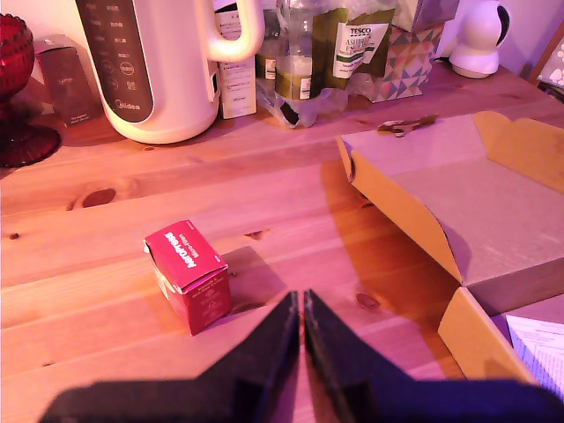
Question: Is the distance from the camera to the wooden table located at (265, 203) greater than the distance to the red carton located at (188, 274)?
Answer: Yes

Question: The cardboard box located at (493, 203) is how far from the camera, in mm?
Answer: About 419 mm from the camera.

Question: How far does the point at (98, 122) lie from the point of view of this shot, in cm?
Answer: Approximately 57.4 cm.

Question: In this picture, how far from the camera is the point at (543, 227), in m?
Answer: I'd say 0.388 m.

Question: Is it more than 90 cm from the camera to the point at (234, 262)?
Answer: No

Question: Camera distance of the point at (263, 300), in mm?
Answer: The camera is 365 mm from the point at (263, 300).

